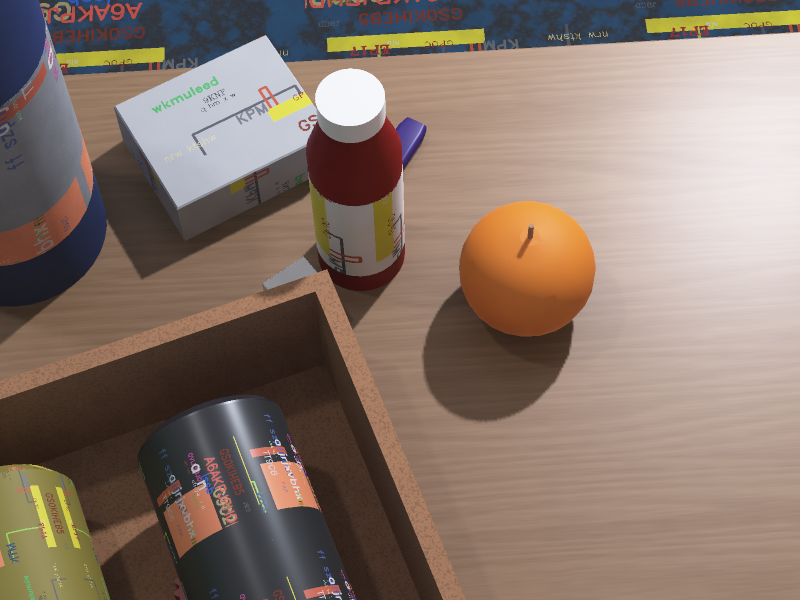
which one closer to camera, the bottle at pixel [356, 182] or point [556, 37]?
The bottle at pixel [356, 182].
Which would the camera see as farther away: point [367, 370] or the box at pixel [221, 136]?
The box at pixel [221, 136].
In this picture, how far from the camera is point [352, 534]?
77.9 centimetres.
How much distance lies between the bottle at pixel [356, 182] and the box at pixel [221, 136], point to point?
11.9 centimetres.
